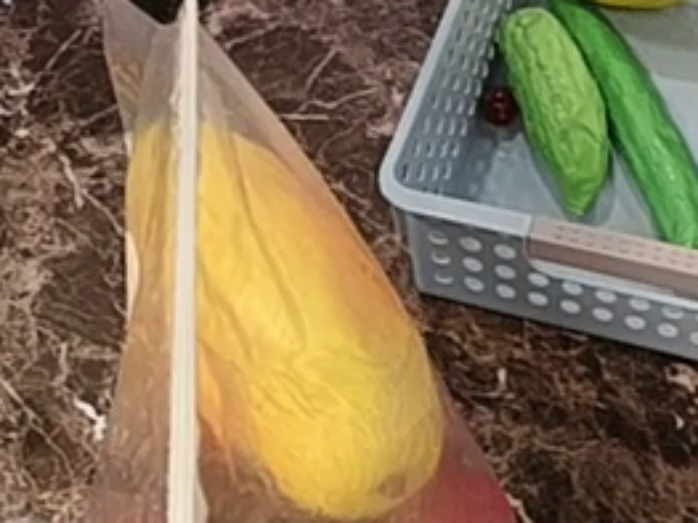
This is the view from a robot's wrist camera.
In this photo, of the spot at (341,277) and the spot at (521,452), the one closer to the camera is the spot at (341,277).
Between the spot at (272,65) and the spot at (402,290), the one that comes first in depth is the spot at (402,290).
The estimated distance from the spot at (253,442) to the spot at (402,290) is 0.255 metres.
